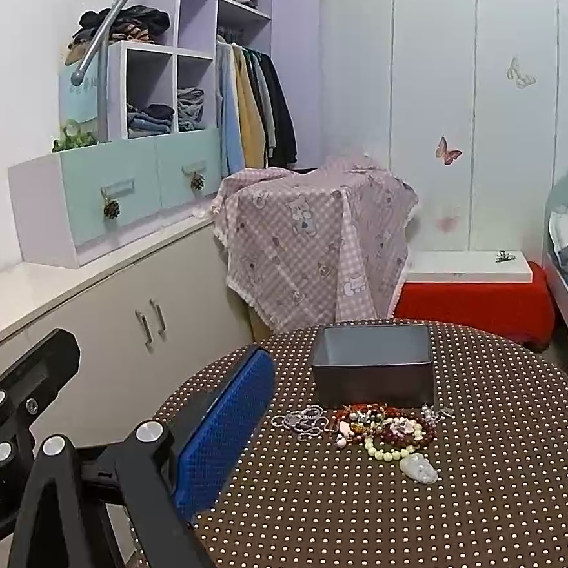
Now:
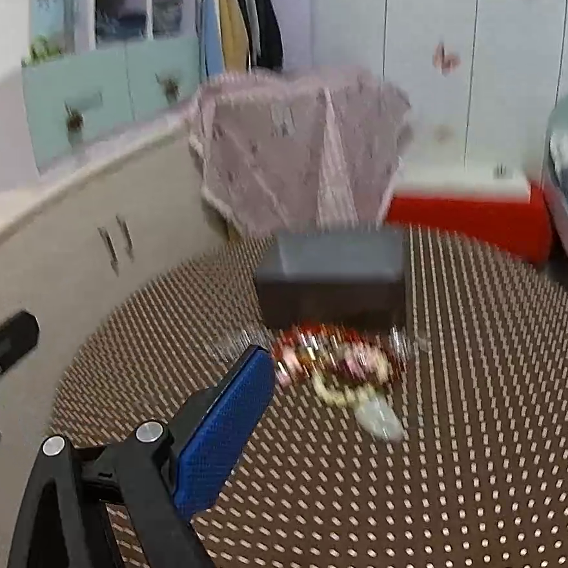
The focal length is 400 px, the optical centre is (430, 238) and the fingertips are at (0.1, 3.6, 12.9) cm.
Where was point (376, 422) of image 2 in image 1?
[417, 471]
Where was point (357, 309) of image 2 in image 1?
[393, 387]
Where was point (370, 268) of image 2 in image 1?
[402, 352]
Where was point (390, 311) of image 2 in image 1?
[420, 390]
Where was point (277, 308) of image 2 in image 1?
[328, 388]
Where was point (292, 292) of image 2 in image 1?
[339, 373]
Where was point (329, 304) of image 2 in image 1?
[369, 383]
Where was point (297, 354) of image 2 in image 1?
[350, 425]
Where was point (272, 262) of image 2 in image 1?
[320, 351]
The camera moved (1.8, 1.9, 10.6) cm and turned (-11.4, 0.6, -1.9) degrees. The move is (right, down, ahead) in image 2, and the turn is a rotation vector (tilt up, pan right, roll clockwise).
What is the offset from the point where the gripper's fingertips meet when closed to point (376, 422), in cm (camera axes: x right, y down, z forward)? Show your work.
Match in image 1: (417, 471)
Lens distortion: too large to triangulate
Estimated depth ≈ 27.1 cm
Right of the camera ≈ -4.0 cm
Down from the camera ≈ 13.6 cm
From the fingertips = (right, down, depth) - fingertips = (-4.0, 13.6, 27.1) - (0.1, 3.6, 12.9) = (-4.1, 10.0, 14.2) cm
Between the fingers? no
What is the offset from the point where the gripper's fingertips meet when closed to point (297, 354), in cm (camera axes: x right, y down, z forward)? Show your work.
Match in image 1: (350, 425)
Lens distortion: significant, but it mostly cancels in the depth
With the camera's turn undone = (350, 425) rotated by (11.4, -0.6, 1.9) degrees = (347, 333)
Disparity in x = 347 - 297 = 50 px
Pixels from centre = 347 - 430 = -83 px
Depth = (focal length * move right - pixels from centre * move ahead) / disparity = (400 * 1.8 - (-83) * 10.6) / 50 = (720 - (-879.8)) / 50 = 1599.8 / 50 = 32.0 cm
Right of the camera ≈ -11.4 cm
Down from the camera ≈ 10.0 cm
From the fingertips = (right, down, depth) - fingertips = (-11.4, 10.0, 32.0) - (0.1, 3.6, 12.9) = (-11.5, 6.4, 19.1) cm
Between the fingers? no
